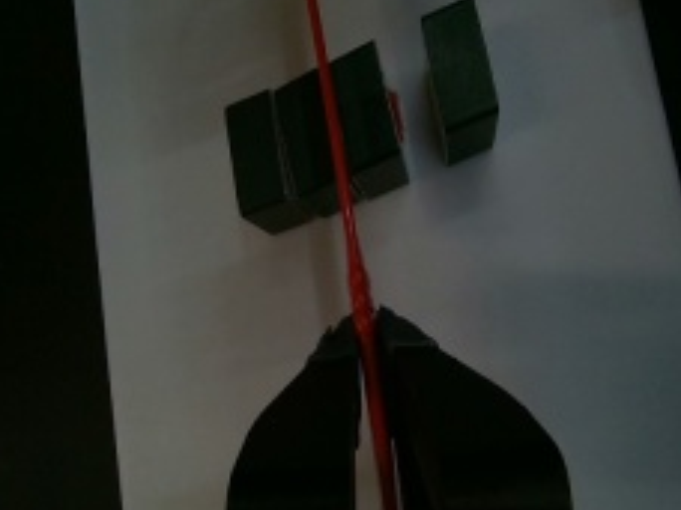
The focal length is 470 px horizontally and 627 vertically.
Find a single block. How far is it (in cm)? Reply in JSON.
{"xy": [461, 79], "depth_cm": 18.0}
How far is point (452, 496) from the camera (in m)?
0.07
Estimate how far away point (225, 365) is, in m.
0.23
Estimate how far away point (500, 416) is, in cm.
8.4
